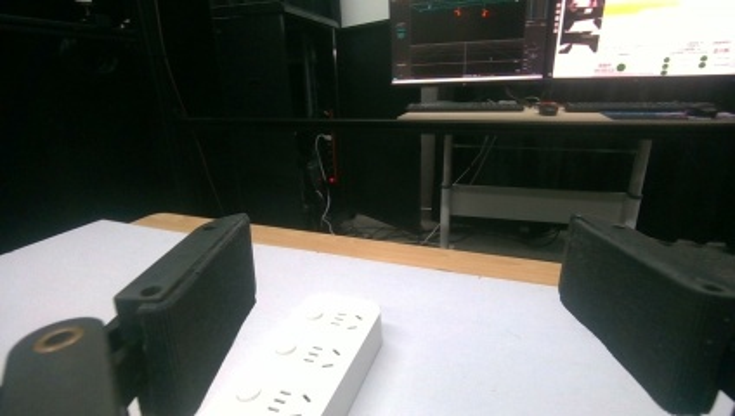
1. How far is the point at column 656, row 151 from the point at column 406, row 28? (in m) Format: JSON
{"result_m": 1.26}
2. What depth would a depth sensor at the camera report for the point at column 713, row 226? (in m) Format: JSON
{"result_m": 1.68}
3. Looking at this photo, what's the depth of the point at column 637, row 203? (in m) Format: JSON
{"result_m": 1.49}
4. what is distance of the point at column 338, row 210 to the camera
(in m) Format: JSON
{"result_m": 2.21}
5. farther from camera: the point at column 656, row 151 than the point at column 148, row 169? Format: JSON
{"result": true}
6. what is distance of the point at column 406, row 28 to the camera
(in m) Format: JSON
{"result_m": 1.57}
